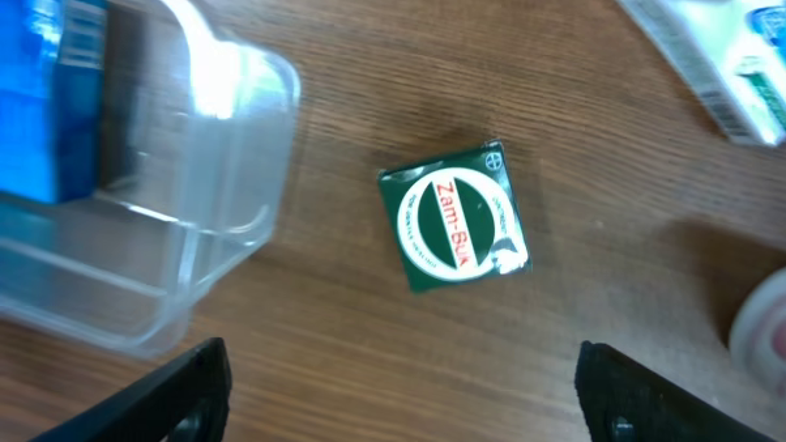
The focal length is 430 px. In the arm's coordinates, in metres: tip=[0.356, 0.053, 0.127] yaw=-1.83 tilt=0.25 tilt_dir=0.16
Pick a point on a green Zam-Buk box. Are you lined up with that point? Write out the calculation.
Green Zam-Buk box: pixel (448, 194)
Where the gripper would land: (438, 232)
Offset right in the picture ≈ 0.004 m
Offset up in the picture ≈ 0.019 m
Picture right, in the arm's axes = (cos(yaw), sin(yaw)) = (cos(-1.83), sin(-1.83)) = (-0.256, -0.967)
Picture up, in the arm's axes = (-sin(yaw), cos(yaw)) = (0.967, -0.256)
Move = offset right · picture right + offset up · picture up = 0.004 · (-0.256, -0.967) + 0.019 · (0.967, -0.256) = (0.017, -0.009) m
Goal = tip + move = (0.356, 0.053) + (0.017, -0.009) = (0.373, 0.044) m
Distance to move = √(0.017² + (-0.009)²) = 0.019 m
Lined up (within 0.02 m)? 0.019 < 0.02, so yes
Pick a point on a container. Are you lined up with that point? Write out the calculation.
Container: pixel (114, 258)
Where the gripper would land: (438, 232)
Offset right in the picture ≈ -0.202 m
Offset up in the picture ≈ -0.033 m
Picture right, in the arm's axes = (cos(yaw), sin(yaw)) = (cos(-1.83), sin(-1.83)) = (-0.256, -0.967)
Picture up, in the arm's axes = (-sin(yaw), cos(yaw)) = (0.967, -0.256)
Move = offset right · picture right + offset up · picture up = -0.202 · (-0.256, -0.967) + (-0.033) · (0.967, -0.256) = (0.020, 0.204) m
Goal = tip + move = (0.356, 0.053) + (0.020, 0.204) = (0.376, 0.257) m
Distance to move = √(0.020² + 0.204²) = 0.205 m
Lined up (within 0.02 m)? 0.205 ≥ 0.02, so no
